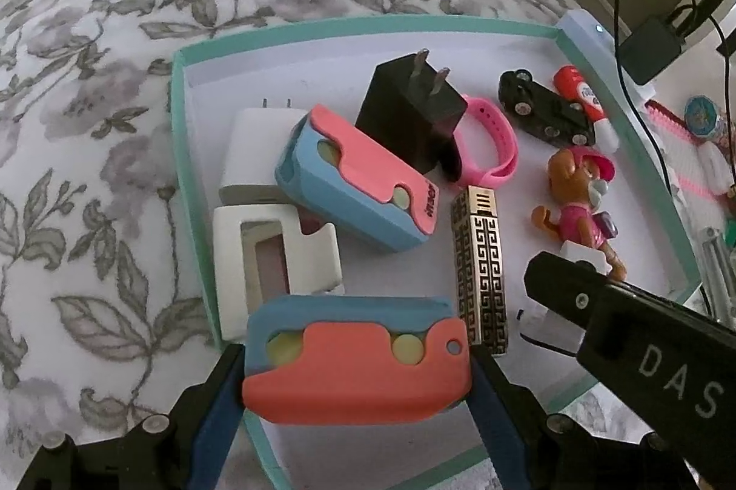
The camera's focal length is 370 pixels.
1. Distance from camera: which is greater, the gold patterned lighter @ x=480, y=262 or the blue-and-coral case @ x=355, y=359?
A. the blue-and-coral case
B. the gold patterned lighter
B.
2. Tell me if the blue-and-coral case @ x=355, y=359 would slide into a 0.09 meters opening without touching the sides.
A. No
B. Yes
B.
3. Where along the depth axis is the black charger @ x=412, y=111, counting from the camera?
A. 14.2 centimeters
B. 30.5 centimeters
A.
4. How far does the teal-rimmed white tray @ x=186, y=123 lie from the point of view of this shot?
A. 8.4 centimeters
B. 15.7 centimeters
B.
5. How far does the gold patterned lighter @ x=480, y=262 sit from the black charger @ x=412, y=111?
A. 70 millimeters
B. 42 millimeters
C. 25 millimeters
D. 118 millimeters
A.
